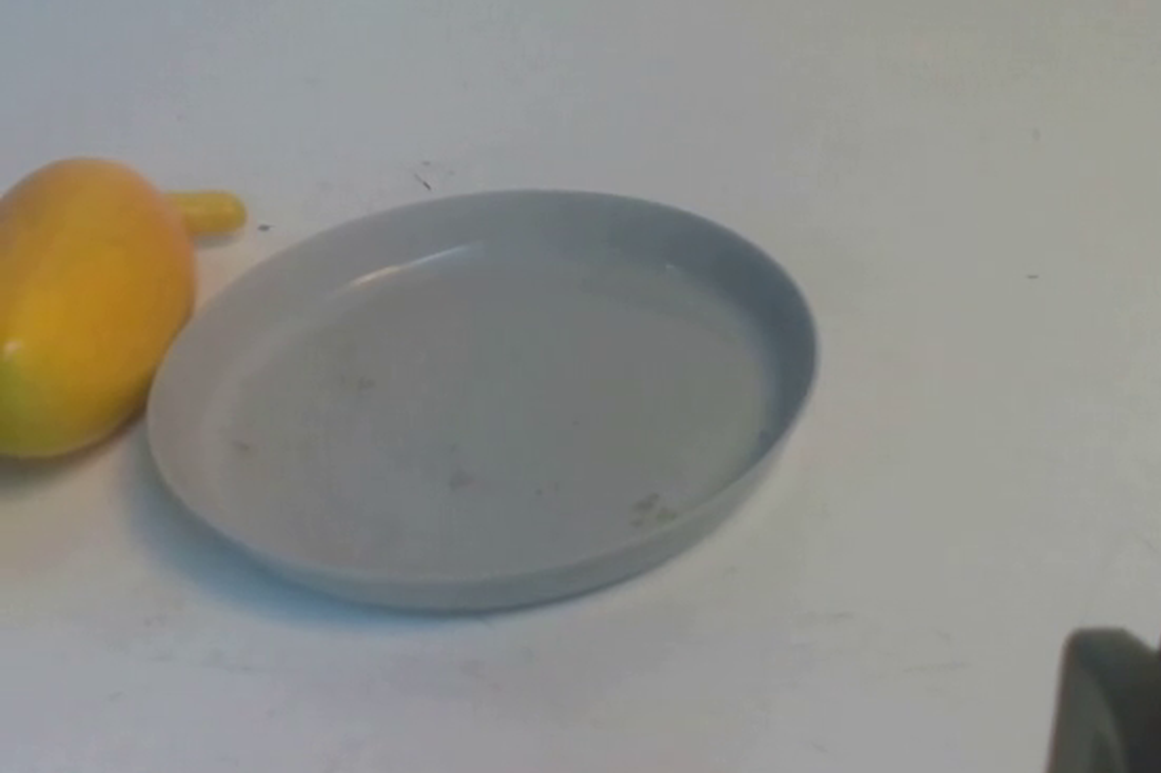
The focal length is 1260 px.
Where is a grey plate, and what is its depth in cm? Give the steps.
Pixel: (483, 390)
Edges: (155, 464), (815, 340)
Size in the image = sqrt((815 - 155)**2 + (464 - 340)**2) = 672 px
Real size ~ 18.1 cm
Depth = focal length * real size / size in the image = 1260 * 18.1 / 672 = 33.9 cm
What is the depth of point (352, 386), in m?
0.371
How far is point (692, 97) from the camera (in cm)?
51.1
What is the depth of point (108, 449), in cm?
35.8
